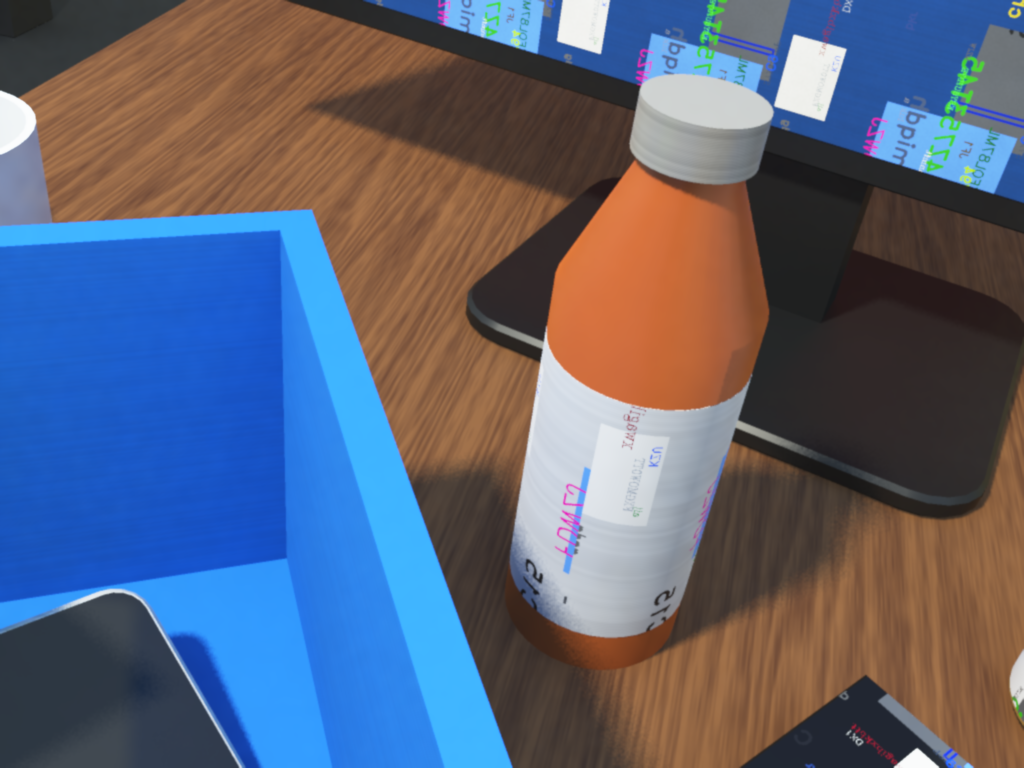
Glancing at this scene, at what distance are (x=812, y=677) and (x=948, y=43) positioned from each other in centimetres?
22.5

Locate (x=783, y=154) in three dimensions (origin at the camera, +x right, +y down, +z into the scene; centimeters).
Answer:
(10.9, -9.2, 42.8)

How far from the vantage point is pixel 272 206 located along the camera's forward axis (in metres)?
0.515

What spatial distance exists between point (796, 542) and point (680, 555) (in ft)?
0.297

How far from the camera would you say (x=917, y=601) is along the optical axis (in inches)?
13.96

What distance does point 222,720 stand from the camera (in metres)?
0.286

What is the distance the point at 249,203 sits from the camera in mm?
514

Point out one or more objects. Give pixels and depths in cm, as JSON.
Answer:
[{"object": "bottle", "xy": [642, 381], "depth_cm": 25.3}]

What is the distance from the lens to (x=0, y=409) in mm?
270

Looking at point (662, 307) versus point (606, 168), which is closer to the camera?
point (662, 307)

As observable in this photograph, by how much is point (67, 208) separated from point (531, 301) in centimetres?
22.1

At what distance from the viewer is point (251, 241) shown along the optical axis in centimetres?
26.3

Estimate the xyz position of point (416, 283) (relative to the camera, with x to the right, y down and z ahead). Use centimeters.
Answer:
(-4.2, -4.5, 47.5)

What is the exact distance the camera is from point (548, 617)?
0.311m

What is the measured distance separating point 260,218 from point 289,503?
0.286 ft

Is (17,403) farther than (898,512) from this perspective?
No

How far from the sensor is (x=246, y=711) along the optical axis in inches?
11.39

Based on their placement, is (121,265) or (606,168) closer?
(121,265)
